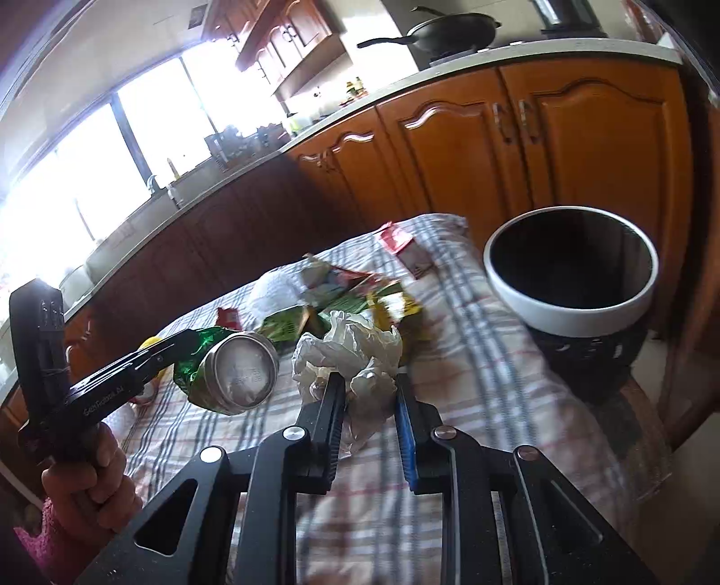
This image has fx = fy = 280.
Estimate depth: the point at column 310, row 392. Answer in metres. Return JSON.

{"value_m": 0.127}

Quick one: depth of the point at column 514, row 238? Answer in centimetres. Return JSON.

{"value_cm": 30.1}

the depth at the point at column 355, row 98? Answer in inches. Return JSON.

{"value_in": 43.9}

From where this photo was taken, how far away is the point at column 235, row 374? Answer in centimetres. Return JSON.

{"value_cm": 15.3}

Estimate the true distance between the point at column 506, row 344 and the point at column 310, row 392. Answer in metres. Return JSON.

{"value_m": 0.152}

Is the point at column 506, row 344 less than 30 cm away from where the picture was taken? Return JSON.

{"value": true}

